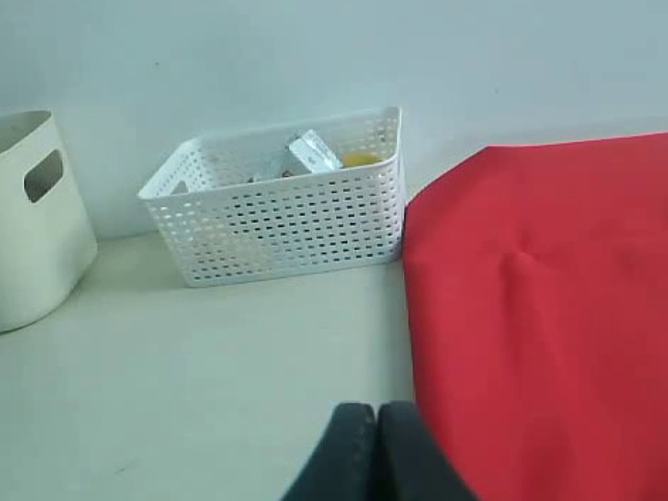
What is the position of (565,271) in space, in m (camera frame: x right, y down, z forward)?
(0.166, 0.015, 0.495)

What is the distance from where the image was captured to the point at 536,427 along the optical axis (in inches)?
14.20

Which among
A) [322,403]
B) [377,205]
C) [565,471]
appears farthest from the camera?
[377,205]

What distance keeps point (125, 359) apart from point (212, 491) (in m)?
0.173

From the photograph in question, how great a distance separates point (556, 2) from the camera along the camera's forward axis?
1.998ft

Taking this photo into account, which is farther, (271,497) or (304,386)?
(304,386)

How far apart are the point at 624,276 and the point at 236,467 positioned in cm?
28.7

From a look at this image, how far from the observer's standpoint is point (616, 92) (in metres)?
0.648

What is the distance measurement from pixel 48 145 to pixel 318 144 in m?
0.240

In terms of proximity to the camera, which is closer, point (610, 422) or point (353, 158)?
point (610, 422)

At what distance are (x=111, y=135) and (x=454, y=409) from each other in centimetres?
47.1

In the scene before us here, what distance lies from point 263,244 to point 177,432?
7.22 inches

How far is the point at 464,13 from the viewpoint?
619mm

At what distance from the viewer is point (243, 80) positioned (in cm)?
66.3

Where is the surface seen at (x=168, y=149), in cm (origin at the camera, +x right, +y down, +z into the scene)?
(-16.3, -9.9, 70.4)

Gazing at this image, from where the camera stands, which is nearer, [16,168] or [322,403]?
[322,403]

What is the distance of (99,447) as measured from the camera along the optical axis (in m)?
0.447

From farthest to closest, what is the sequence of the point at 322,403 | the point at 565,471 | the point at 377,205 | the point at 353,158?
the point at 353,158 > the point at 377,205 > the point at 322,403 > the point at 565,471

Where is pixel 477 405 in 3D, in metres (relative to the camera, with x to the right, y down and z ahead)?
(0.079, 0.086, 0.382)

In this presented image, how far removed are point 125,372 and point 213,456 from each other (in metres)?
0.133

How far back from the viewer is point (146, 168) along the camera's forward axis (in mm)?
715

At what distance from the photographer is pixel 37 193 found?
622 millimetres

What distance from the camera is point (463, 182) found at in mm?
586
